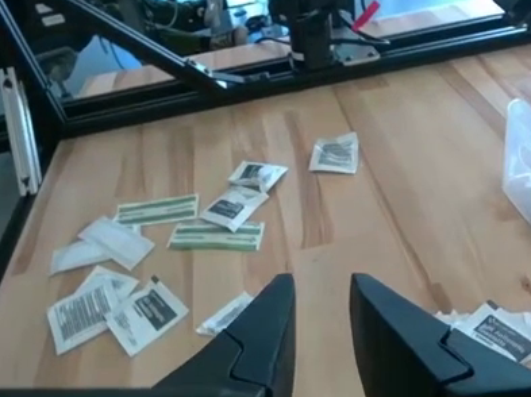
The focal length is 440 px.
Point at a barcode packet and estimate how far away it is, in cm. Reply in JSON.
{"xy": [335, 151], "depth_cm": 48.1}
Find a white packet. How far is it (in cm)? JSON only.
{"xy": [233, 207], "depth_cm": 43.6}
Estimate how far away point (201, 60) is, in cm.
70.0
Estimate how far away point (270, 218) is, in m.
0.424
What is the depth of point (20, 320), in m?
0.374
